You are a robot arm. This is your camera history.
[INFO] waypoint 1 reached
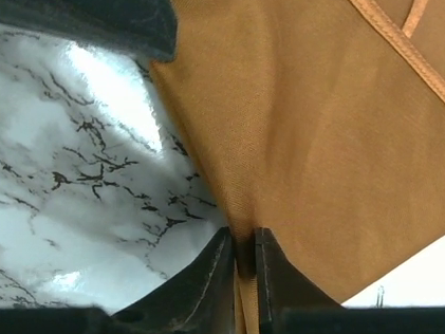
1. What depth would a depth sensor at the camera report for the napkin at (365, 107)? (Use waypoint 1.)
About 17.6 centimetres.
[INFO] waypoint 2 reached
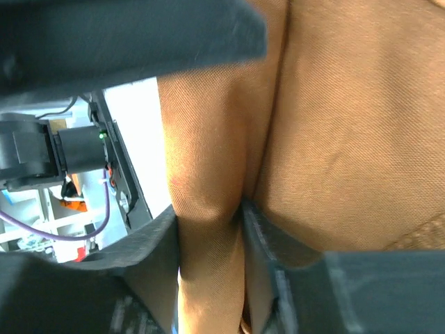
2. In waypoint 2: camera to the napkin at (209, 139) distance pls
About 11.0 centimetres.
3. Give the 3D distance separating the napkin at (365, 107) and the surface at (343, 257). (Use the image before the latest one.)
About 7.0 centimetres.
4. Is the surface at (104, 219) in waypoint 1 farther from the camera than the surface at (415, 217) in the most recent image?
Yes.
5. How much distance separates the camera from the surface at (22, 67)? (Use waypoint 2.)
About 6.8 centimetres.
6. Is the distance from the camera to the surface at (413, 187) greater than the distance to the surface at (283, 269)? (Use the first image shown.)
Yes.
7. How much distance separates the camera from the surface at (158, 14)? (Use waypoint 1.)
About 11.4 centimetres.
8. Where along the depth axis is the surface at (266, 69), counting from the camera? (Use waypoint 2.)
About 10.9 centimetres.
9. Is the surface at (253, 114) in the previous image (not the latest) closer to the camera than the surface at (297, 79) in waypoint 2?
No.
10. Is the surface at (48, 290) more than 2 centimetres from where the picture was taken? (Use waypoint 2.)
Yes.
